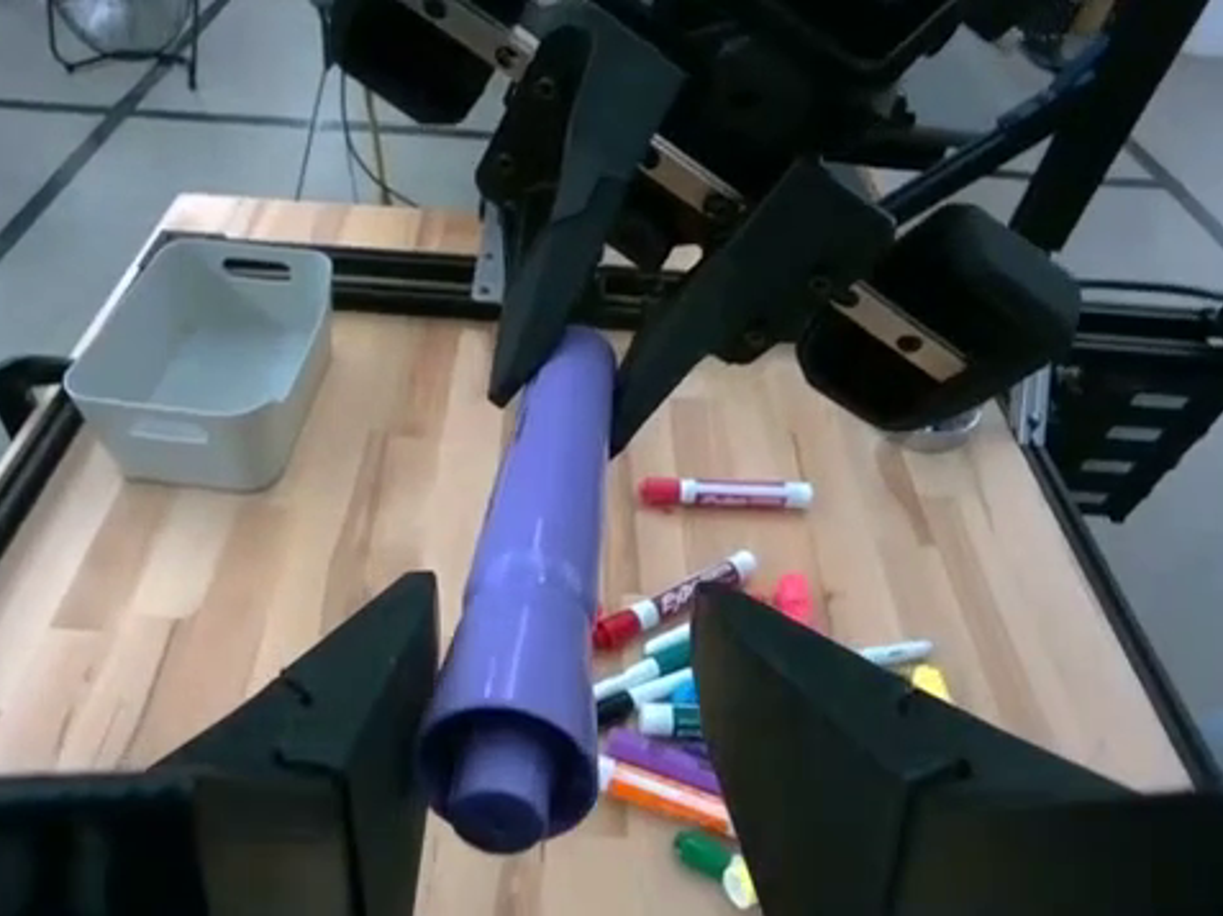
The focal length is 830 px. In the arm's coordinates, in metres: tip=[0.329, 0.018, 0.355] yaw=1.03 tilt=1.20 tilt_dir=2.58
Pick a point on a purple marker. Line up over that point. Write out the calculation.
Purple marker: at (508, 732)
Where the gripper would land: (578, 614)
Error right in the image ~ -0.010 m
Error up in the image ~ -0.028 m
Image right, in the arm's axes = (cos(yaw), sin(yaw)) = (cos(1.03), sin(1.03)) = (0.515, 0.857)
Image up, in the arm's axes = (-sin(yaw), cos(yaw)) = (-0.857, 0.515)
Move = error right * image right + error up * image up = -0.010 * (0.515, 0.857) + (-0.028) * (-0.857, 0.515) = (0.019, -0.023) m
Goal = tip + move = (0.329, 0.018) + (0.019, -0.023) = (0.348, -0.005) m
Distance to move = sqrt(0.019**2 + (-0.023)**2) = 0.030 m
Lined up to begin with (within 0.02 m)? 0.030 >= 0.02, so no
